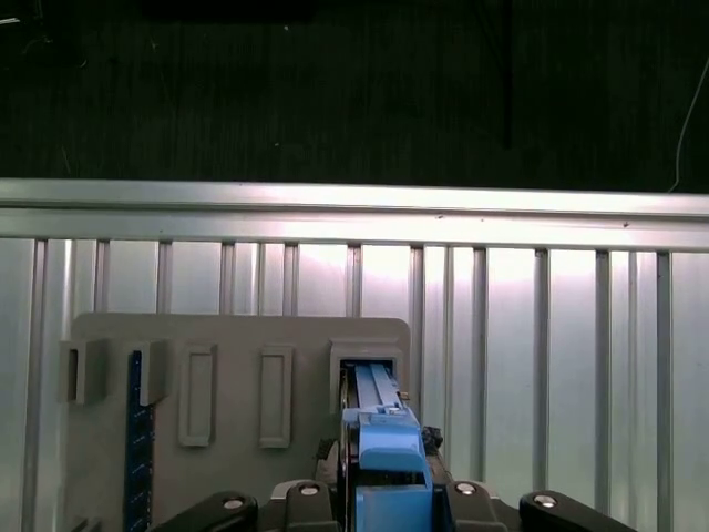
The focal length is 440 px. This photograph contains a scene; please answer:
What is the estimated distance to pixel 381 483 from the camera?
12.0cm

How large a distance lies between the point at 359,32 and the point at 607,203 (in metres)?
1.034

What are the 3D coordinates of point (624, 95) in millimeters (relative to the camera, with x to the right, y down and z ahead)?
(708, -459, 1137)

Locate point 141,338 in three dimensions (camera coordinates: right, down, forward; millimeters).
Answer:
(-128, 41, 262)

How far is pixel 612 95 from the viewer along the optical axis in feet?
3.726

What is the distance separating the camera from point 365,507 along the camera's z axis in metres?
0.114

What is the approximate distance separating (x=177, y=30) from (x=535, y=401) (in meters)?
1.235

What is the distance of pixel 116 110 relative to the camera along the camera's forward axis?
43.88 inches

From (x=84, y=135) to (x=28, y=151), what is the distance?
0.150 metres

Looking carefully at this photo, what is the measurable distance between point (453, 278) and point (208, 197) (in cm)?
16.3

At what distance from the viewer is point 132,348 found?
24.7 centimetres

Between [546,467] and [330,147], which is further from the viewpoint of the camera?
[330,147]

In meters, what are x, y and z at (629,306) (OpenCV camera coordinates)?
(0.177, 0.023, 0.279)

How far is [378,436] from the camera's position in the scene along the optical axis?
12.7 centimetres

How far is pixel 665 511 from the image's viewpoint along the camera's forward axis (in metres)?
0.275

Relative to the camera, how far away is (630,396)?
276 mm

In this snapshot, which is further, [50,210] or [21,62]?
[21,62]

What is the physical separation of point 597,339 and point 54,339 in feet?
1.123

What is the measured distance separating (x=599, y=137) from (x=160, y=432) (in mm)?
1235

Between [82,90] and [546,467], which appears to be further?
[82,90]

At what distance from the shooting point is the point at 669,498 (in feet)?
0.901
